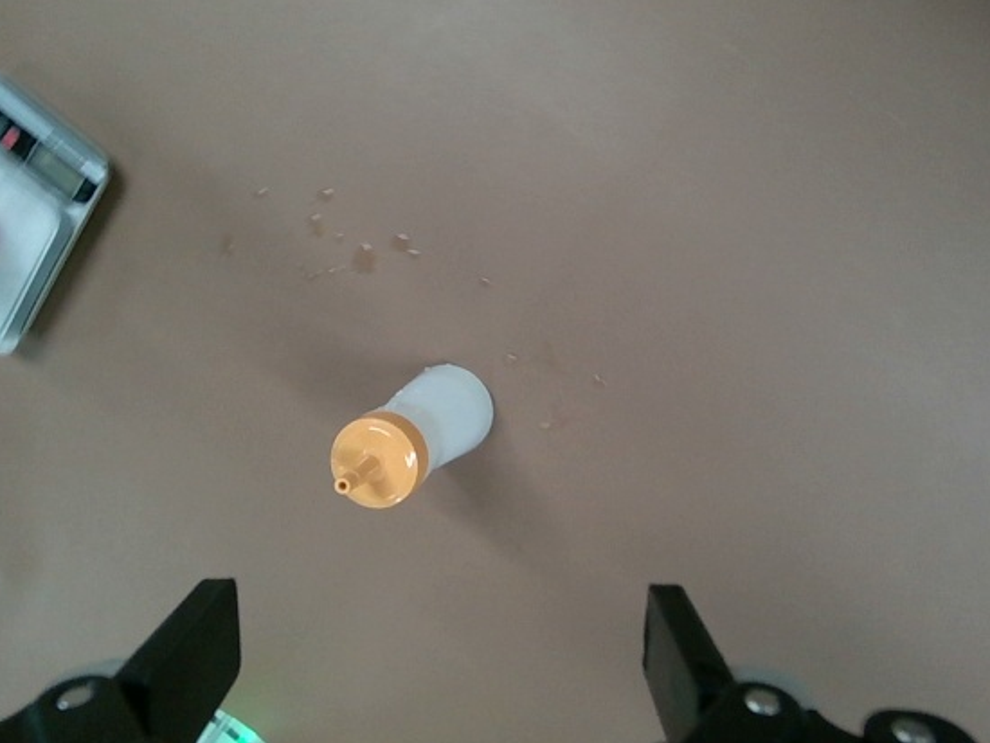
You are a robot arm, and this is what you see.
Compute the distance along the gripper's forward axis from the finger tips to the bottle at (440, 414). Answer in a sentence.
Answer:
Counting only the direction the gripper points, the bottle at (440, 414) is ahead of the jaw tips by 28.9 cm.
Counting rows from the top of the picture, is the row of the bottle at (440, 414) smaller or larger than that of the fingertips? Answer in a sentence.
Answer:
The row number is smaller for the bottle at (440, 414).
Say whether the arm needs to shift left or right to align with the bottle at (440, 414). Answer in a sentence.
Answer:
The side of the gripper that the bottle at (440, 414) is on is the left.
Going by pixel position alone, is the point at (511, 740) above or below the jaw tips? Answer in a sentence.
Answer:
The point at (511, 740) appears below the jaw tips in the image.
